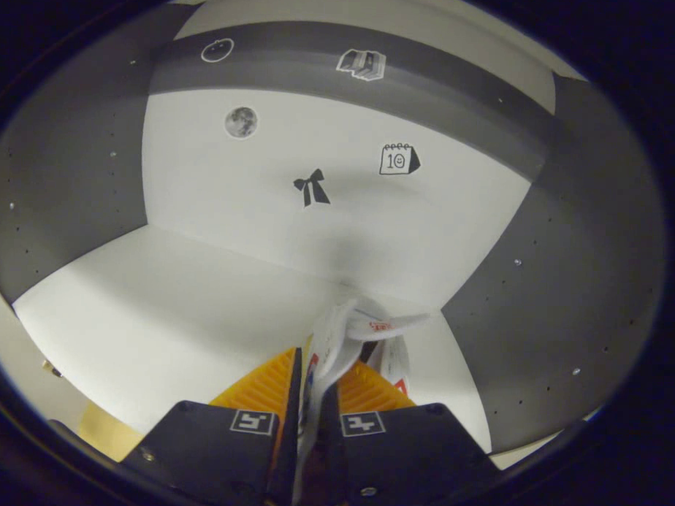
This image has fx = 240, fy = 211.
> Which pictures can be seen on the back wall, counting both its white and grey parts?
There is a moon, a bow, a calendar page, a round outlined shape and a picture that looks like a stack of blocks or books.
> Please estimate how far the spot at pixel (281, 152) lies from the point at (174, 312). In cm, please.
21 centimetres
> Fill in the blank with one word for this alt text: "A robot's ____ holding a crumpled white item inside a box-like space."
Gripper
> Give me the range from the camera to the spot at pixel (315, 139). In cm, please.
21 centimetres
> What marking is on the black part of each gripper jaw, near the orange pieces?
A square black-and-white tag
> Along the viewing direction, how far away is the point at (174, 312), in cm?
18 centimetres
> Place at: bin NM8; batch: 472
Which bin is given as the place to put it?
Bin NM8
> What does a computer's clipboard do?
It temporarily holds copied or cut content so that it can be pasted somewhere else.
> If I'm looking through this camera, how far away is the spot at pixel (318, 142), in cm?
21 centimetres
